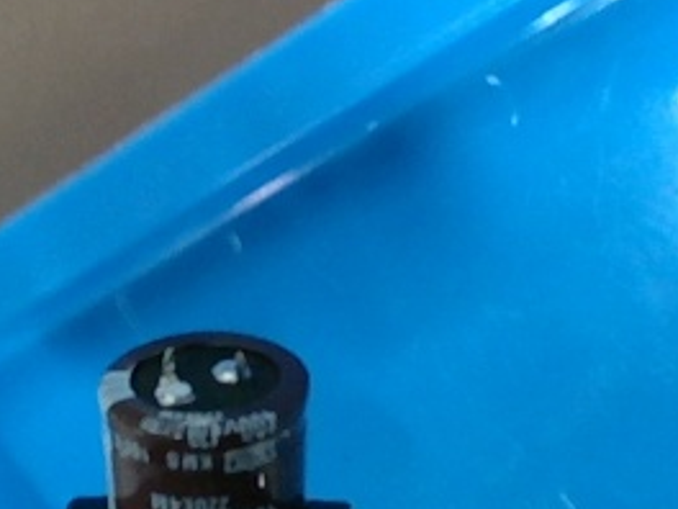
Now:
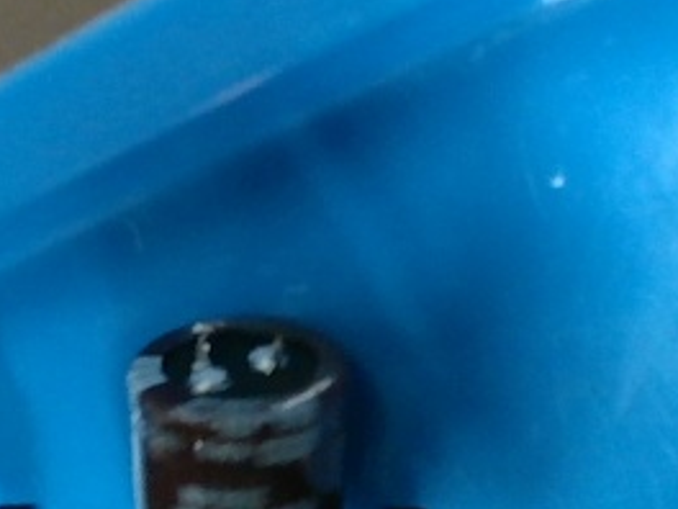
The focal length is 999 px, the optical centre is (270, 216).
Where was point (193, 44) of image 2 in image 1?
[204, 144]
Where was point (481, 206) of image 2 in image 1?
[432, 233]
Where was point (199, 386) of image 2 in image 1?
moved
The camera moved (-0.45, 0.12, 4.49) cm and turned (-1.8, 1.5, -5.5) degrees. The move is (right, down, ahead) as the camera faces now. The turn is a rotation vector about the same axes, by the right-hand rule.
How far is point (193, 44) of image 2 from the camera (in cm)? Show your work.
Match in image 1: (204, 144)
Lens distortion: small
With the camera's turn undone = (204, 144) rotated by (1.8, -1.5, 5.5) degrees = (186, 105)
Disparity in y = 105 - 44 = 61 px
Pixels from centre = 105 - 216 = -111 px
Depth = (focal length * move down - pixels from centre * move ahead) / disparity = (999 * 0.12 - (-111) * 4.49) / 61 = (119.88 - (-498.39)) / 61 = 618.27 / 61 = 10.1 cm
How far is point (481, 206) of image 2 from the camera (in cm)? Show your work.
Match in image 1: (432, 233)
Lens distortion: small
With the camera's turn undone = (432, 233) rotated by (1.8, -1.5, 5.5) degrees = (404, 216)
Disparity in x = 404 - 481 = -77 px
Pixels from centre = 404 - 270 = 134 px
Depth = (focal length * move right - pixels from centre * move ahead) / disparity = (999 * (-0.45) - 134 * 4.49) / (-77) = (-449.55 - 601.66) / (-77) = -1051.21 / (-77) = 13.7 cm
